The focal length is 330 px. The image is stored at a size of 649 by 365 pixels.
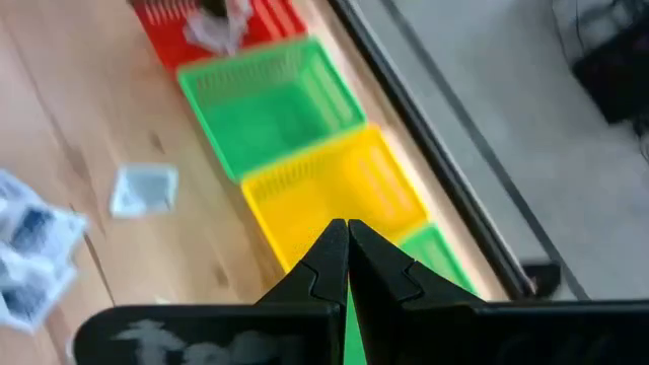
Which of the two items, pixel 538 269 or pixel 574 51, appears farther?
pixel 574 51

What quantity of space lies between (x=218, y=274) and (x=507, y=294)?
33.0 cm

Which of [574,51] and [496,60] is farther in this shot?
[574,51]

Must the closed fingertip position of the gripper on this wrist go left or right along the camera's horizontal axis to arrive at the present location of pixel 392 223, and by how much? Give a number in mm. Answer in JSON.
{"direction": "right", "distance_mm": 64}

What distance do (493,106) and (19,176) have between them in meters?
1.980

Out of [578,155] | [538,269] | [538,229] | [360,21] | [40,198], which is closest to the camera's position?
[40,198]

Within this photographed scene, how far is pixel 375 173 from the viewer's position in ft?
1.169

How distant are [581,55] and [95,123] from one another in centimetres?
286.9

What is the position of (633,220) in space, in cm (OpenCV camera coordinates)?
(178.5, 23.0, 188.5)

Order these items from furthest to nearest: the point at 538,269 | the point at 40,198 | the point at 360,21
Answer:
1. the point at 360,21
2. the point at 538,269
3. the point at 40,198

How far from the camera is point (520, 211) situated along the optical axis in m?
1.622

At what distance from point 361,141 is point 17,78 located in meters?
0.325

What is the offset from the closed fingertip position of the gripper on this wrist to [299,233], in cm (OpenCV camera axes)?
(-3.4, 3.5, 22.5)

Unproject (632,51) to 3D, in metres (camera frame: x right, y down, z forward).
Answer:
(1.726, -0.722, 1.832)

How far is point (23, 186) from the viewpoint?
271mm

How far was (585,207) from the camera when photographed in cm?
179.5

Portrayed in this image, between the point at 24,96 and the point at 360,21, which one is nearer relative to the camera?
the point at 24,96

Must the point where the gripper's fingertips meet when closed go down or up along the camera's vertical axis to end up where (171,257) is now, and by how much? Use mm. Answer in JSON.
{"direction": "down", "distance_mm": 49}

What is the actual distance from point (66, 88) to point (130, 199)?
0.410ft

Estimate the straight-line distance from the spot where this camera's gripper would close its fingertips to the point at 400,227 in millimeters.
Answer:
238

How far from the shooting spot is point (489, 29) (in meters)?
2.013

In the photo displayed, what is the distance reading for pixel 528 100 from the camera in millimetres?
1920

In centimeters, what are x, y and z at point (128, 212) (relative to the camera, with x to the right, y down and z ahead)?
(-17.2, 2.8, 29.1)

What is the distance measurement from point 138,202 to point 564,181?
211.9 cm

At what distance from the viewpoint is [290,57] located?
354mm

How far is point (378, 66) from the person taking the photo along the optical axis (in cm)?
42.6

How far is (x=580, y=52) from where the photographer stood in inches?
88.15
